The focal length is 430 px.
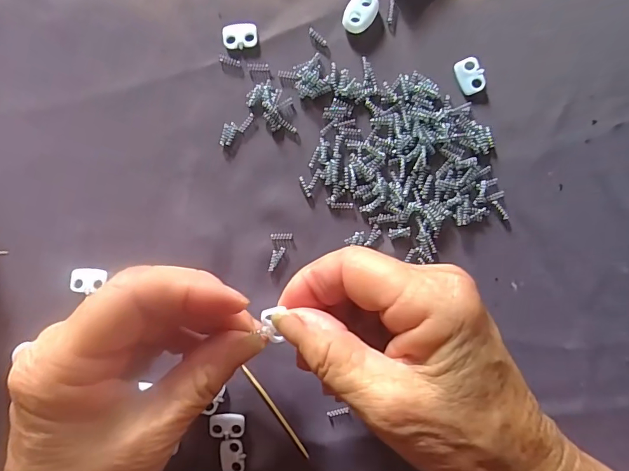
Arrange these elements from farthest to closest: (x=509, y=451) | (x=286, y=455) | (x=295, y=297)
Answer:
(x=286, y=455), (x=295, y=297), (x=509, y=451)

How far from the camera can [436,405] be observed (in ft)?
0.475

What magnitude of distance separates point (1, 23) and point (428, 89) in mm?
233

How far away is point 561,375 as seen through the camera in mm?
225

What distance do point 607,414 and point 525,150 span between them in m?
0.146

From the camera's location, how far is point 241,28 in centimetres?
23.0

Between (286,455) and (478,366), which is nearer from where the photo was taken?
(478,366)

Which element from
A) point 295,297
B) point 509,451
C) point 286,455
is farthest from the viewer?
point 286,455

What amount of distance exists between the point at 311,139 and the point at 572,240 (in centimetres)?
14.9

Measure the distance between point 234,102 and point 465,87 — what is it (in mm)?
124

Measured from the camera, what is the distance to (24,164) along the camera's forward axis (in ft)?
0.755

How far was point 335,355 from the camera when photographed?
0.517ft

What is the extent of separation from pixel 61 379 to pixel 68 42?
185mm

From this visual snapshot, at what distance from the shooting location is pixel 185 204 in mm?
230

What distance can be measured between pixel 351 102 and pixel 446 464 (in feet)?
0.568

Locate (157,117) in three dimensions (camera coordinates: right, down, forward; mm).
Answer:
(-85, -64, 231)

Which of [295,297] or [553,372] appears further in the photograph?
[553,372]

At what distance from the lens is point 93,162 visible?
0.756 feet

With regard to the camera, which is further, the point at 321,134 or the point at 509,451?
the point at 321,134

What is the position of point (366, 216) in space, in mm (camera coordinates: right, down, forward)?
(28, -10, 229)

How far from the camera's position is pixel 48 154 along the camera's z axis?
23.0 cm

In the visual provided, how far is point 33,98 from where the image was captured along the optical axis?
0.756ft

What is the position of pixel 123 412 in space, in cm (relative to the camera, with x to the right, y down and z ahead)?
(-7.0, 6.5, 15.6)
